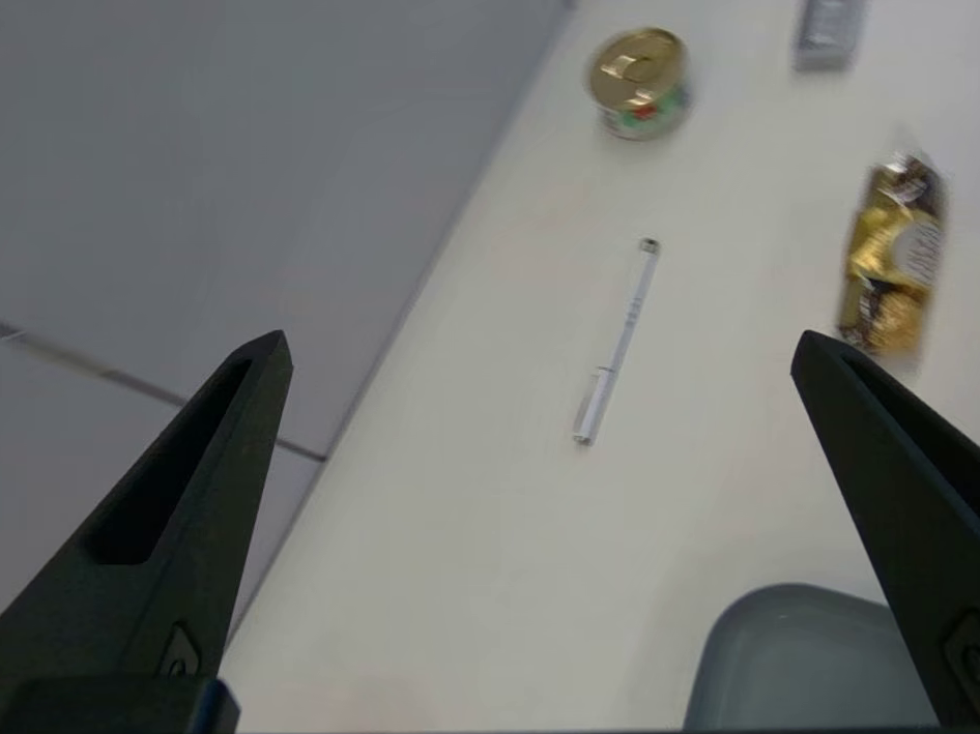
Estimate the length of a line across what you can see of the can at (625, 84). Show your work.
True size ≈ 6.5 cm
Opposite edges: (586, 86), (686, 82)
Size in the image = √((686 − 586)² + (86 − 82)²) = 100 px
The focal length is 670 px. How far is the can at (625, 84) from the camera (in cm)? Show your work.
Depth = focal length × true size / size in the image = 670 × 6.5 / 100 = 43.5 cm
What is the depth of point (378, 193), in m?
0.431
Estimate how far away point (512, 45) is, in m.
0.493
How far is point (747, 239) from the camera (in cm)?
40.7
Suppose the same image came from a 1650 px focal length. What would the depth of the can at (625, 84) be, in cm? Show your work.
Depth = focal length × true size / size in the image = 1650 × 6.5 / 100 = 107.2 cm
